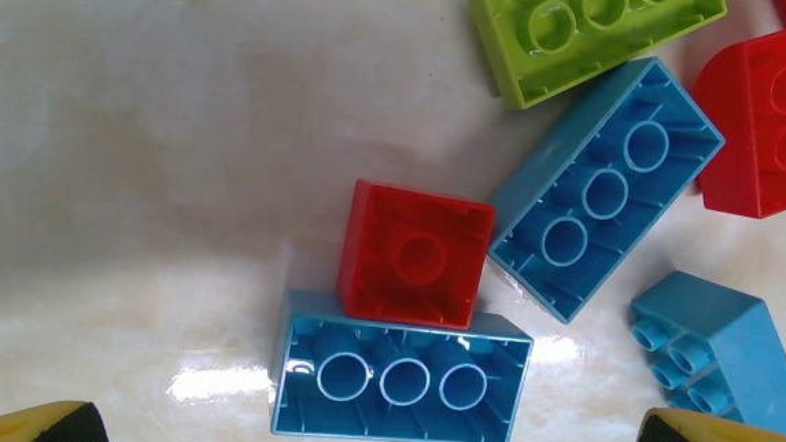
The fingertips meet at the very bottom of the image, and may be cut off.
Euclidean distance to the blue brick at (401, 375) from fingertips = 49mm
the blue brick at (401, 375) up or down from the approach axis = down
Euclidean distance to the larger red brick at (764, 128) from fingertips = 134mm
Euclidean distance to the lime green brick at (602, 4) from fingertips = 123mm
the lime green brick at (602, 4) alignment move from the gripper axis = right by 62mm, up by 65mm
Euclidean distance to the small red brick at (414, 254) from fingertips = 51mm
